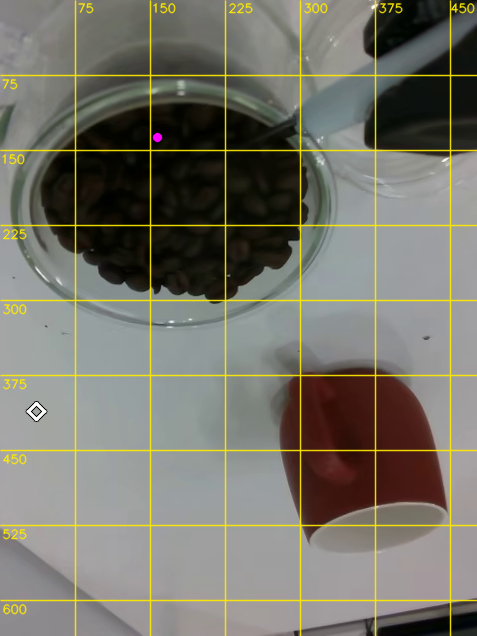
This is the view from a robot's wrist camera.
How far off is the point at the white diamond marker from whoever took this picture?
36.2 centimetres

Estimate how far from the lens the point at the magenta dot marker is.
17.0 centimetres

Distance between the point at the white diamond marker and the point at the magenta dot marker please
24.1 centimetres

